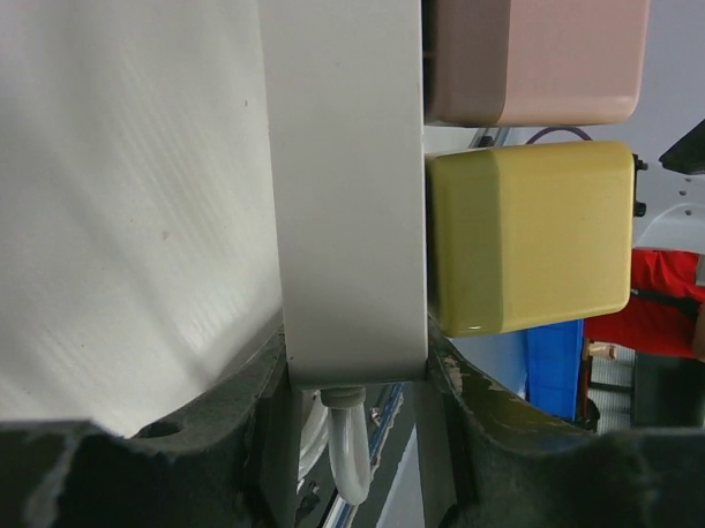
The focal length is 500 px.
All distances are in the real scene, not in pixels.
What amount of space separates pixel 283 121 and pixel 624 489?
3.09 inches

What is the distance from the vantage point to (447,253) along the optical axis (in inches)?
4.06

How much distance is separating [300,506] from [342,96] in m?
0.242

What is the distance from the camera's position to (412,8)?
8.9 cm

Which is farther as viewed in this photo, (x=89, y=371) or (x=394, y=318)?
(x=89, y=371)

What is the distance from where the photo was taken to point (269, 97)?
91mm

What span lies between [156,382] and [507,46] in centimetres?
15.8

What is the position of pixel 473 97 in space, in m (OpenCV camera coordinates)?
(0.024, -0.033, 0.097)

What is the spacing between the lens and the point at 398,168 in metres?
0.095

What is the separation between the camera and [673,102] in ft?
2.095

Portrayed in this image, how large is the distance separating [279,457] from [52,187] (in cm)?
10.7

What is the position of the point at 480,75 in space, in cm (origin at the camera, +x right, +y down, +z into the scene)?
(2.5, -3.7, 9.6)

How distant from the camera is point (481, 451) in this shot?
6.1 centimetres

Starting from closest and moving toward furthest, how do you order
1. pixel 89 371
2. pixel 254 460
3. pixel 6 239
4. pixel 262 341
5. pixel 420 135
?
pixel 254 460
pixel 420 135
pixel 6 239
pixel 89 371
pixel 262 341

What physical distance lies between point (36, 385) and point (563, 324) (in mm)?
828

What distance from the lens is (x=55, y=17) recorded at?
0.471 feet

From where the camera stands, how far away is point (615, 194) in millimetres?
105

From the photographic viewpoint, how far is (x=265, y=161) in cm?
22.9

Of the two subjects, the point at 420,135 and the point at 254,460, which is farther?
the point at 420,135

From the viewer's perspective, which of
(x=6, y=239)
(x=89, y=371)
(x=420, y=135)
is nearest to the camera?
(x=420, y=135)

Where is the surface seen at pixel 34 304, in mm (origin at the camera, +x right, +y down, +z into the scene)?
(-91, 12, 143)

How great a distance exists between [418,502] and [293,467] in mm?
363

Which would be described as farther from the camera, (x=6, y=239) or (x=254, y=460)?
(x=6, y=239)
